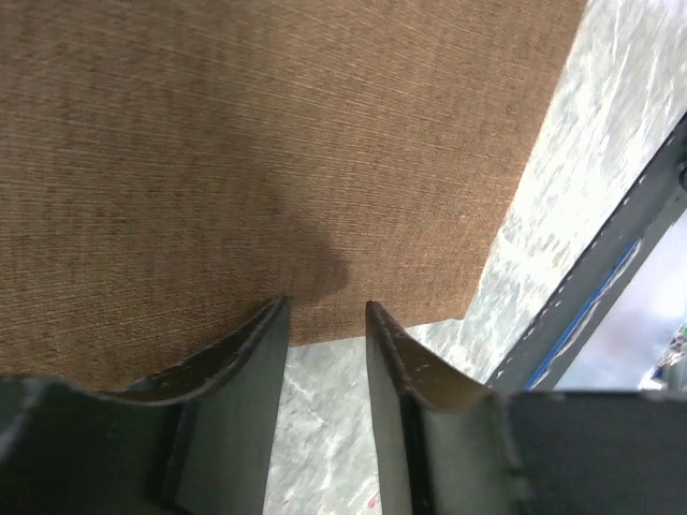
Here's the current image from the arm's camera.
Find the depth of the surface at 196,168. (Unit: mm)
Answer: Around 109 millimeters
how far away is the surface at 114,334 from the camera in this shot
(Unit: mm)
Answer: Around 112 millimeters
Give me the range from the camera to the surface at 636,107. (Unit: mm)
Answer: Around 260 millimeters
Find the real distance, not the image one, between the surface at 636,107 and the surface at 114,334. (Unit: mm)
Answer: Around 308 millimeters
Compared with the surface at 599,150, is the surface at 301,101 closer to the camera? (Y/N)
Answer: Y
Measure the surface at 243,435 to the surface at 196,168, straight line. (Unit: mm)
Answer: Around 66 millimeters
Please tell me the depth of the surface at 205,437 as seen from the camera. (Unit: mm)
Answer: Around 67 millimeters
How far back from the lens is the surface at 243,435 (mm)?
Answer: Around 91 millimeters
